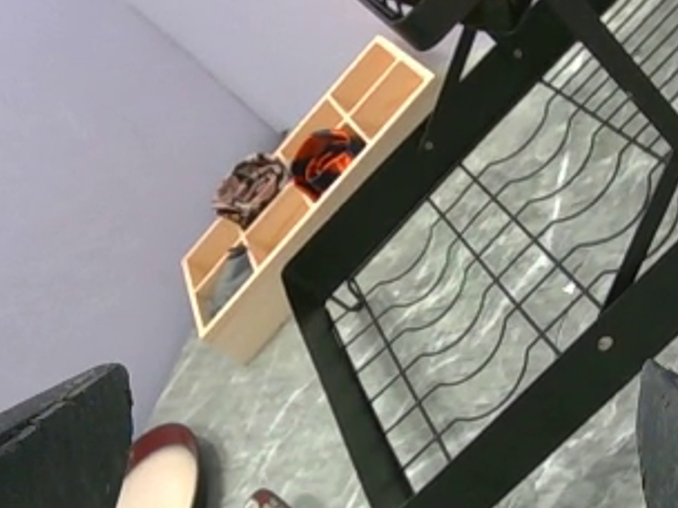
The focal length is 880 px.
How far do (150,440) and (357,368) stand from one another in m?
0.27

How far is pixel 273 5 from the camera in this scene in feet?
3.01

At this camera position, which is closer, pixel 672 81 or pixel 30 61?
pixel 672 81

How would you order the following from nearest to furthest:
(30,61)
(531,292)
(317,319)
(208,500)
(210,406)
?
(531,292)
(317,319)
(208,500)
(210,406)
(30,61)

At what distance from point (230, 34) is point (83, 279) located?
0.31 metres

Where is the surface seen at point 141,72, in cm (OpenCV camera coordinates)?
(-22.1, -20.4, 101.3)

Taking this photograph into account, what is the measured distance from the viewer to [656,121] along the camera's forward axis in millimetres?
376

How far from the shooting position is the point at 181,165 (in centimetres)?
102.7

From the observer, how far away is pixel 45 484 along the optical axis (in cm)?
11.8

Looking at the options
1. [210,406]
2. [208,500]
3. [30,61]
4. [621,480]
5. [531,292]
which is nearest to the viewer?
[621,480]

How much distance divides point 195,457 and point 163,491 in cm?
5.1

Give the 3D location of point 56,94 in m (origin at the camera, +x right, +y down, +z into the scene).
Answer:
(-0.294, -0.166, 0.948)

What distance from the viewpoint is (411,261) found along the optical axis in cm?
69.6

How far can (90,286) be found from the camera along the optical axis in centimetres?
94.0

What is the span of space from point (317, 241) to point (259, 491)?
19.4 centimetres

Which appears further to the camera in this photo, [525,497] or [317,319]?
[317,319]

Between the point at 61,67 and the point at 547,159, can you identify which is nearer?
the point at 547,159

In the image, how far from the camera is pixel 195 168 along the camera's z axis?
1037 millimetres

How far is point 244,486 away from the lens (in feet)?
2.32

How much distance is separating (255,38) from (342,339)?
423 mm

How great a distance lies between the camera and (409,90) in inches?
31.35

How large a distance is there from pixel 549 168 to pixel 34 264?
0.54m

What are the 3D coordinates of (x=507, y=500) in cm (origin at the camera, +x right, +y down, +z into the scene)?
(9.7, 14.2, 49.5)
